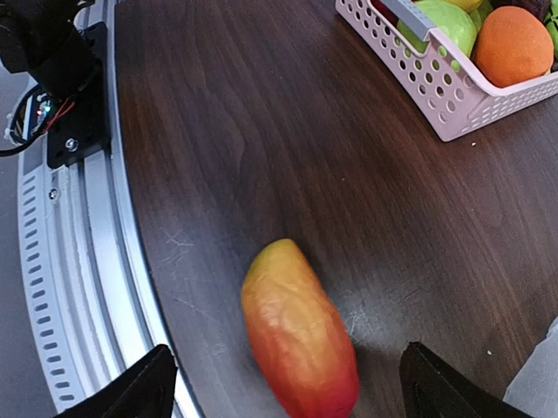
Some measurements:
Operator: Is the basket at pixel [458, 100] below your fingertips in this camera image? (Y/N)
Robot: N
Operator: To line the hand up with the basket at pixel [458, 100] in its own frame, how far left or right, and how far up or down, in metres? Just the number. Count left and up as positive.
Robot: -0.123, 0.086
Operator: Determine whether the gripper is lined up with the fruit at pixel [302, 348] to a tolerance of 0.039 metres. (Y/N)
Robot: Y
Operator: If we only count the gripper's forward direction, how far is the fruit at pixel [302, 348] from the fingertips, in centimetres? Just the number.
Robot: 2.9
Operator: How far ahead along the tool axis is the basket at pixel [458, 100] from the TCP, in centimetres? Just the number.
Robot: 13.0
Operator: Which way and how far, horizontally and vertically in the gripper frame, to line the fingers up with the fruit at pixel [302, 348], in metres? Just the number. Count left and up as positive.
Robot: -0.008, -0.027
